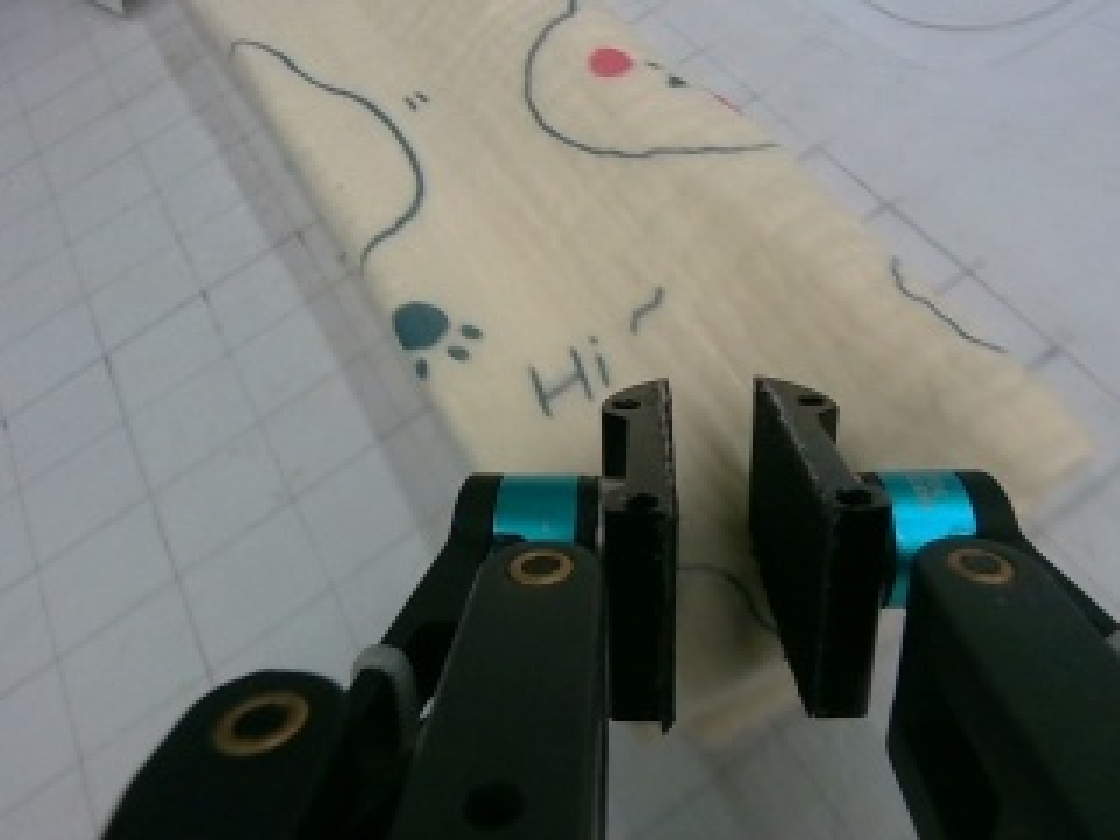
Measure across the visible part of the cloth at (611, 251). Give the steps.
Actual size ≈ 7.6 cm
Opposite edges: (435, 399), (758, 130)
Size in the image = √((758 - 435)² + (399 - 130)²) = 420 px
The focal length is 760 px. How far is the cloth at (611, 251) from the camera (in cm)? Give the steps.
Distance from the camera = focal length · actual size / size in the image = 760 · 7.6 / 420 = 13.8 cm
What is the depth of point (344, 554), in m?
0.128
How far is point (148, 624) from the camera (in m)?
0.130
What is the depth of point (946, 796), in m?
0.061
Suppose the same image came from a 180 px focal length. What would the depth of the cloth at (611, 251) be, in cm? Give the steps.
Distance from the camera = focal length · actual size / size in the image = 180 · 7.6 / 420 = 3.3 cm
